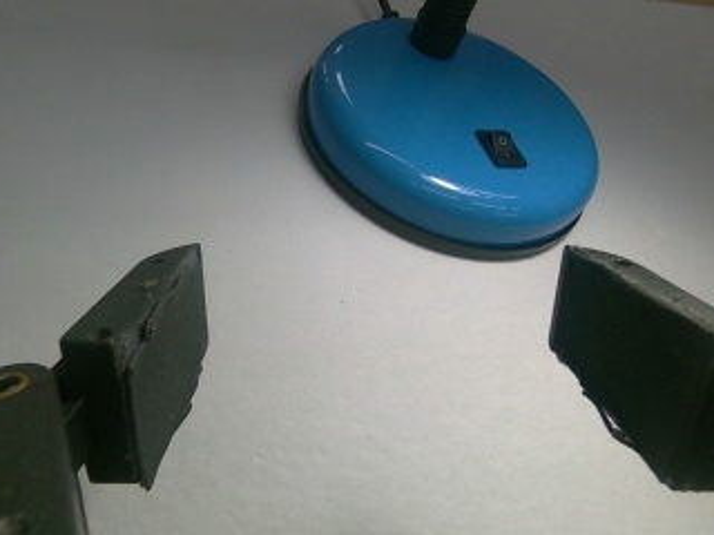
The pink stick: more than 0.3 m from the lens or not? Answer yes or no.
This image doesn't seem to have a pink stick in it.
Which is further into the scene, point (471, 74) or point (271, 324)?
Point (471, 74).
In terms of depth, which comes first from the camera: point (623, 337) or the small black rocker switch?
Point (623, 337).
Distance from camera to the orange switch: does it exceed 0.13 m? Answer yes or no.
I can't tell, because I don't see any orange switch.
